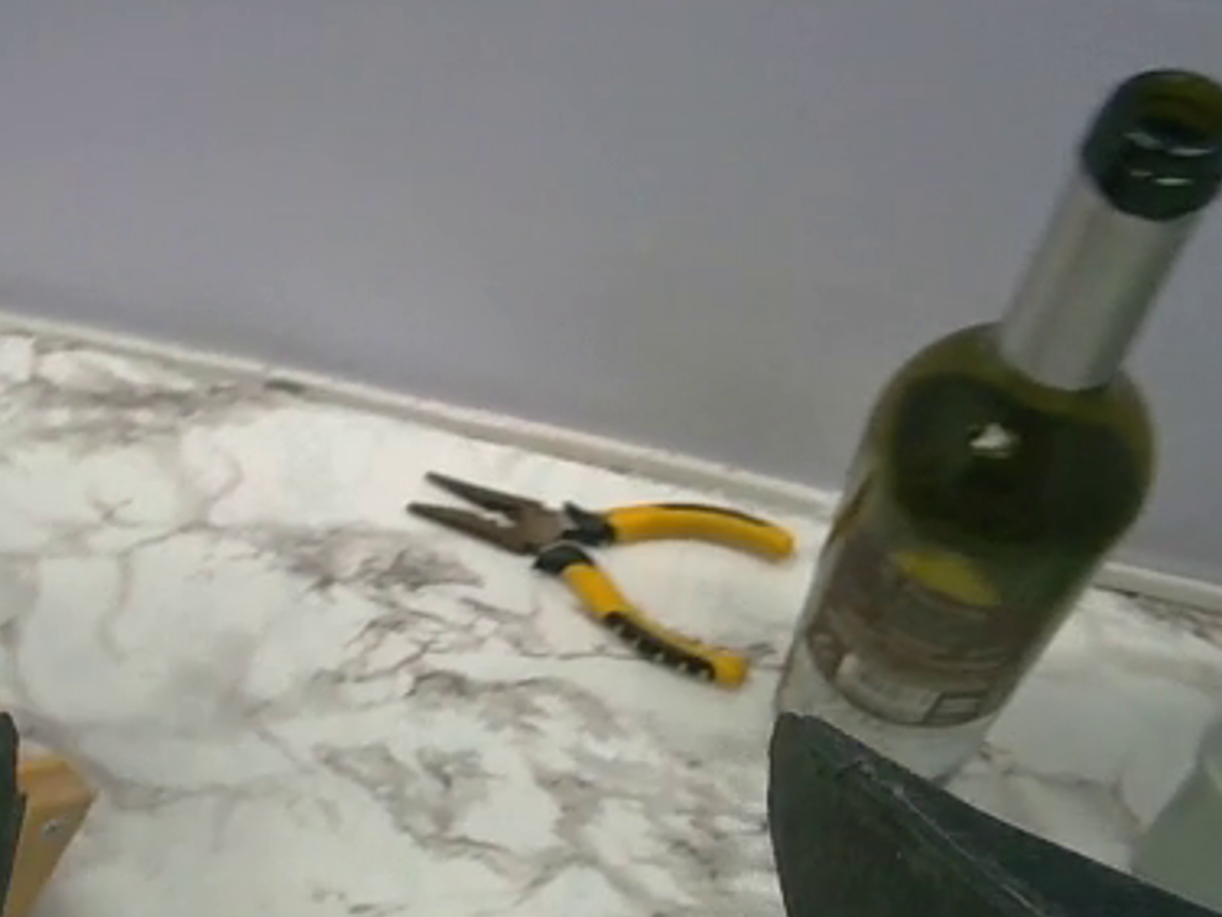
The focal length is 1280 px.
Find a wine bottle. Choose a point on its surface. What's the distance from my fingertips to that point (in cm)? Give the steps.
Where the fingertips would meet: pixel (388, 755), depth: about 14.9 cm
Wine bottle: pixel (1002, 463), depth: about 31.6 cm
Ahead = object depth - fingertip depth = 31.6 - 14.9 = 16.7 cm
Right of the fingertips: about 14.6 cm
Down from the fingertips: about -5.1 cm
Total distance = sqrt(ahead^2 + right^2 + down^2) = sqrt(16.7^2 + 14.6^2 + (-5.1)^2) = 22.8 cm
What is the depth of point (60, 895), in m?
0.486
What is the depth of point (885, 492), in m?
0.347
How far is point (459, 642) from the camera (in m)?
0.531
